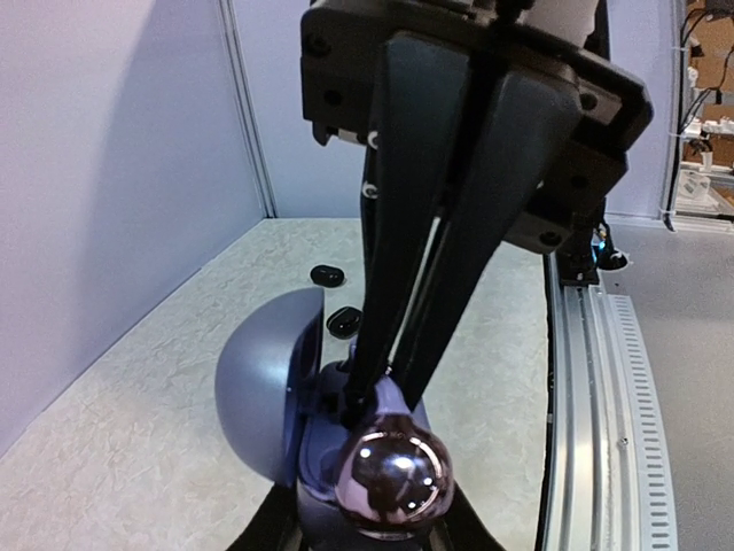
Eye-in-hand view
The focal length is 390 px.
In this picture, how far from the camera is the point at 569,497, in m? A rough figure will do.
Around 0.29 m

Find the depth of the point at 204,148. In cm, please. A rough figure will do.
Around 84 cm

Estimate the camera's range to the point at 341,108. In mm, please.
Around 113 mm

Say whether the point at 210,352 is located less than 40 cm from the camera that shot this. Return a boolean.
False

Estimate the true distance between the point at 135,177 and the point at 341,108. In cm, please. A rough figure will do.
Around 72 cm

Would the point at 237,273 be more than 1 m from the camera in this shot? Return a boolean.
False

